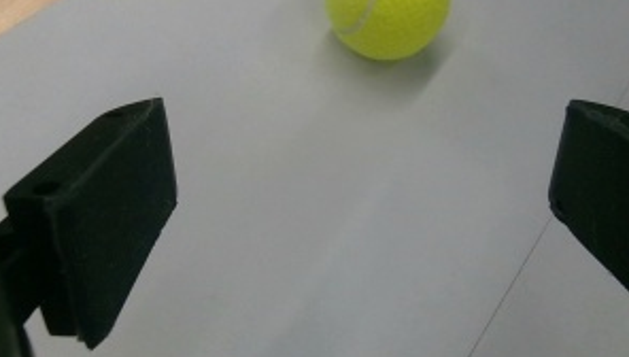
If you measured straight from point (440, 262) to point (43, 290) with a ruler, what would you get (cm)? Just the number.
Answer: 17.4
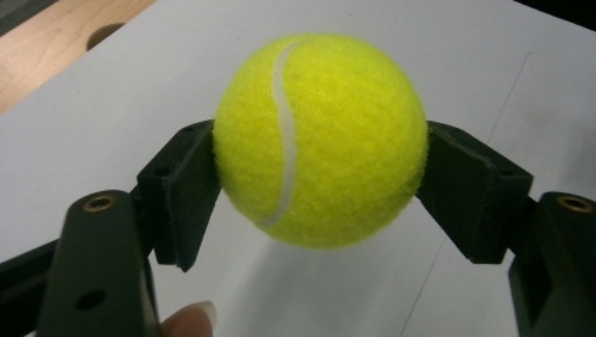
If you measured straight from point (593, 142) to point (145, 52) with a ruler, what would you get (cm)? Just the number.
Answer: 35.7
